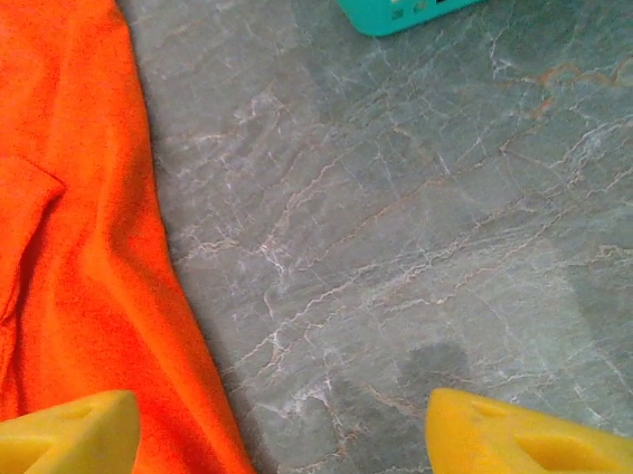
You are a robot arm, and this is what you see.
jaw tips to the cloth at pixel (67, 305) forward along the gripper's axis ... 12.2 cm.
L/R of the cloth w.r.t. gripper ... Left.
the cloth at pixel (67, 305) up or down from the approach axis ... Down.
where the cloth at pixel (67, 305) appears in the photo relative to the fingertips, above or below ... Above.
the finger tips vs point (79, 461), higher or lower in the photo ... Higher.
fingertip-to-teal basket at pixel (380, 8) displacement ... 4.6 cm right, then 8.3 cm up, then 15.9 cm forward.
